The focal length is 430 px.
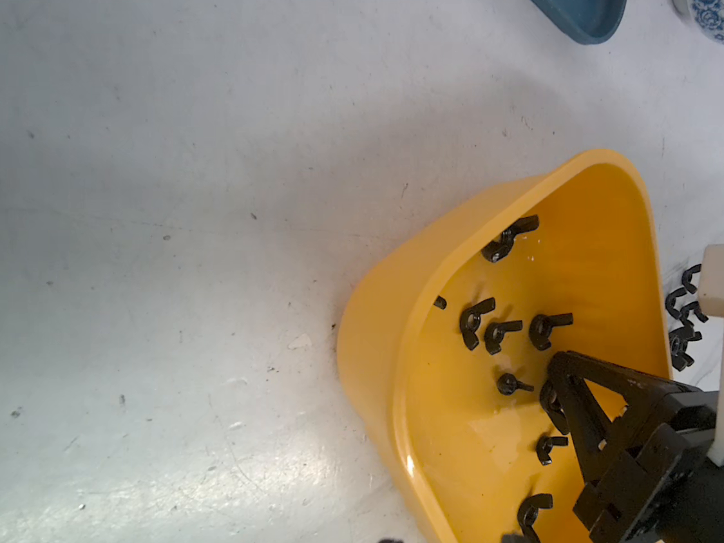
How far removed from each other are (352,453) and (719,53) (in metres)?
0.44

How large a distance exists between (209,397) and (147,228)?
0.06 m

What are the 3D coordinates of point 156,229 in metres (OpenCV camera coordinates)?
(-0.063, -0.011, 0.151)

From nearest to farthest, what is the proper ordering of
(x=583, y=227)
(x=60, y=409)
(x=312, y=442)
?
1. (x=60, y=409)
2. (x=312, y=442)
3. (x=583, y=227)

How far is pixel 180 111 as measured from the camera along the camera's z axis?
0.15m

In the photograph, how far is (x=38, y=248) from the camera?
0.14m

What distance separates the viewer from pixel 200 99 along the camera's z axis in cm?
15.3

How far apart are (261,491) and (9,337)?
3.80 inches

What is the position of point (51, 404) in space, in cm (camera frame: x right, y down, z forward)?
(-9.0, 3.8, 14.2)

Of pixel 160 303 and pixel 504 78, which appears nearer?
pixel 160 303

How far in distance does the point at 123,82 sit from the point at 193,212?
38 mm

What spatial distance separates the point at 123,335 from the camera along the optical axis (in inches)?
5.89

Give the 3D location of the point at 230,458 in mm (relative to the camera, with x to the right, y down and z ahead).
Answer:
(-48, 67, 171)

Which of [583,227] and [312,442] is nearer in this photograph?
[312,442]

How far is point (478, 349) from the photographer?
225mm

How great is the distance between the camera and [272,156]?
167 mm

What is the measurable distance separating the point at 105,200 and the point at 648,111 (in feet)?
1.12

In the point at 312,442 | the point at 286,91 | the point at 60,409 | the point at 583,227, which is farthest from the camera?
the point at 583,227

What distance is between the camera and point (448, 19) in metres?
0.20

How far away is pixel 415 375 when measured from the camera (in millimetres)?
206

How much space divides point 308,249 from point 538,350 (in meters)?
0.15

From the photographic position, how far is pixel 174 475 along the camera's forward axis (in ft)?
0.53

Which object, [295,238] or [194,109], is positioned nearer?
[194,109]
